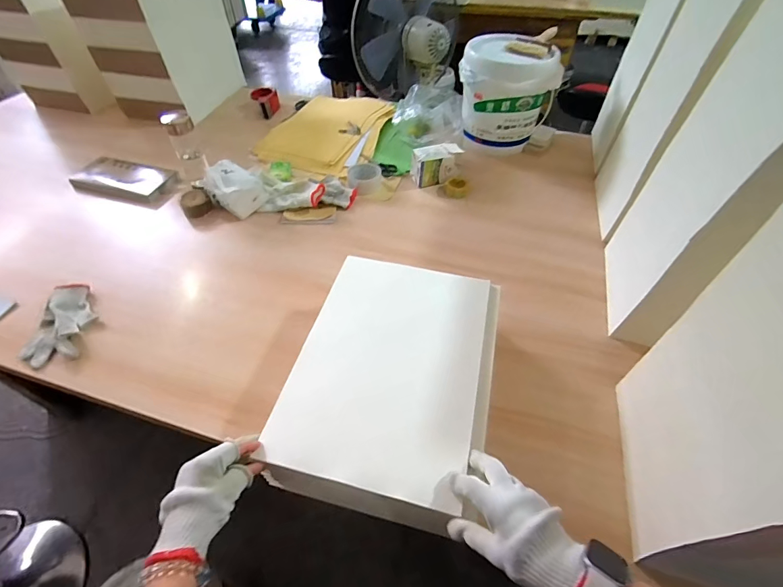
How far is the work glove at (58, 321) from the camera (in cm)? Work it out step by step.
Edges: (82, 283), (39, 369)
True size ≈ 18.3 cm
Size in the image = sqrt((82 - 39)^2 + (369 - 283)^2) = 96 px
Focal length ≈ 380 px
Distance = focal length * true size / size in the image = 380 * 18.3 / 96 = 72.4 cm
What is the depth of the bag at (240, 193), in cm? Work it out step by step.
Edges: (208, 166), (263, 205)
True size ≈ 16.6 cm
Size in the image = sqrt((263 - 208)^2 + (205 - 166)^2) = 67 px
Distance = focal length * true size / size in the image = 380 * 16.6 / 67 = 94.1 cm
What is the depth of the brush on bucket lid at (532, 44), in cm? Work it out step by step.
Edges: (505, 47), (557, 31)
True size ≈ 14.8 cm
Size in the image = sqrt((557 - 505)^2 + (47 - 31)^2) = 54 px
Distance = focal length * true size / size in the image = 380 * 14.8 / 54 = 104.1 cm
